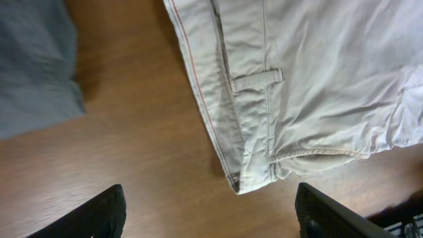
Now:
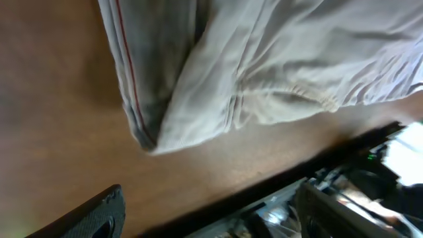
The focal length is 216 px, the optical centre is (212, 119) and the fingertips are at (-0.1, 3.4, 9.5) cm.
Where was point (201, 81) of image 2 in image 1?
[248, 162]
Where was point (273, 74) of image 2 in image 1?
[290, 148]
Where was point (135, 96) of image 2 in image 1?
[229, 171]
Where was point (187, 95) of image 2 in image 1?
[244, 167]
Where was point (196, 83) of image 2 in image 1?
[246, 163]
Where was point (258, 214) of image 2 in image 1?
out of view
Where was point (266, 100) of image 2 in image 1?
[293, 161]
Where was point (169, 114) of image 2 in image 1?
[240, 176]
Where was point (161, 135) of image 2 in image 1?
[240, 185]
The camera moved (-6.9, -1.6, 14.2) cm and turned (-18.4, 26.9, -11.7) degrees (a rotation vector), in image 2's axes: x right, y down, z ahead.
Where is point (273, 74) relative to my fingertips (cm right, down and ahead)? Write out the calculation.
Same point in image 1: (290, 148)
Lens distortion: small
Without the rotation = (290, 148) rotated by (18.4, -26.9, 11.7) degrees = (185, 82)
Parallax in x = 185 − 273 = -88 px
Pixels from centre = 185 − 212 = -27 px
Depth = (focal length × move right − pixels from centre × move ahead) ÷ parallax = (216 × (-6.9) − (-27) × 14.2) ÷ (-88) = (-1490.4 − (-383.4)) ÷ (-88) = -1107 ÷ (-88) = 12.6 cm
Right of the camera = (x − centre x) × depth ÷ focal length = (273 − 212) × 12.6 ÷ 216 = 3.6 cm
Down from the camera = (y − centre y) × depth ÷ focal length = (74 − 119) × 12.6 ÷ 216 = -2.6 cm
Offset = (right, down, depth) − fingertips = (3.6, -2.6, 12.6) − (-0.1, 3.4, 9.5) = (3.7, -6.0, 3.1) cm
Would closing now pinch that exact spot? no
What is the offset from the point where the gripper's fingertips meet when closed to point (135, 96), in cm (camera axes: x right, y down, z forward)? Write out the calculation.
Same point in image 1: (229, 171)
Lens distortion: small
Without the rotation = (229, 171) rotated by (18.4, -26.9, 11.7) degrees = (119, 93)
Parallax in x = 119 − 135 = -16 px
Pixels from centre = 119 − 212 = -93 px
Depth = (focal length × move right − pixels from centre × move ahead) ÷ parallax = (216 × (-6.9) − (-93) × 14.2) ÷ (-16) = (-1490.4 − (-1320.6)) ÷ (-16) = -169.8 ÷ (-16) = 10.6 cm
Right of the camera = (x − centre x) × depth ÷ focal length = (135 − 212) × 10.6 ÷ 216 = -3.8 cm
Down from the camera = (y − centre y) × depth ÷ focal length = (96 − 119) × 10.6 ÷ 216 = -1.1 cm
Offset = (right, down, depth) − fingertips = (-3.8, -1.1, 10.6) − (-0.1, 3.4, 9.5) = (-3.7, -4.5, 1.1) cm
Would closing now pinch that exact spot? no
